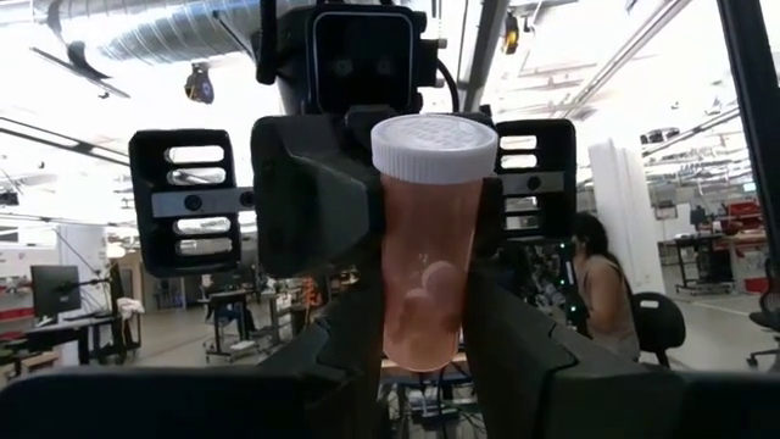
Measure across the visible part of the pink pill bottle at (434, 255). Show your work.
Physical span ≈ 6.6 cm
Edges: (434, 115), (434, 370)
Span in the image = 370 − 115 = 255 px
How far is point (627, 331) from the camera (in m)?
1.786
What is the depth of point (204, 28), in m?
2.364
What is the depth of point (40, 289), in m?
3.257
